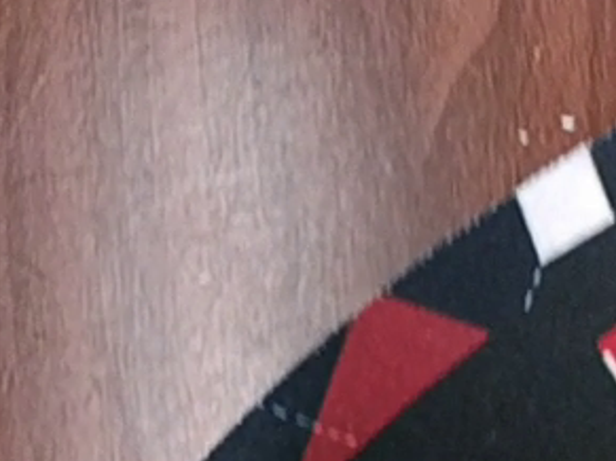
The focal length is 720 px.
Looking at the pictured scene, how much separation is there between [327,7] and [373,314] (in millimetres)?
47

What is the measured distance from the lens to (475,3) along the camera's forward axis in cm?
10.1

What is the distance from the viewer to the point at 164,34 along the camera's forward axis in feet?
0.368

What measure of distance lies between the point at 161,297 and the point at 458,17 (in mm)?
61

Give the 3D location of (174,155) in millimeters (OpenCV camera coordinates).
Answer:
(-21, -11, 110)

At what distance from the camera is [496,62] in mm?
100

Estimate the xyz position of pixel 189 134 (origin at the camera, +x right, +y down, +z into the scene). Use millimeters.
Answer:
(-18, -15, 110)

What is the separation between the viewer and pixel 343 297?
102 millimetres

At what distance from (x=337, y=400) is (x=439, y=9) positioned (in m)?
0.059

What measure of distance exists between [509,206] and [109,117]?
0.064m

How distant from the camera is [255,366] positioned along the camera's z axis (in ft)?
0.344

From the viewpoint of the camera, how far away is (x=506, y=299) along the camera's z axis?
95 mm

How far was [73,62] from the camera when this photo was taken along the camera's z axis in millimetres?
116

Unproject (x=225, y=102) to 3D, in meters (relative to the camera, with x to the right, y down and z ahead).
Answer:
(-0.013, -0.019, 0.109)

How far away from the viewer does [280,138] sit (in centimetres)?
10.6

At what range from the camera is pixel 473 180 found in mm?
100

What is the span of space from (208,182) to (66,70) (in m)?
0.033

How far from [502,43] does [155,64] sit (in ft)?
0.178
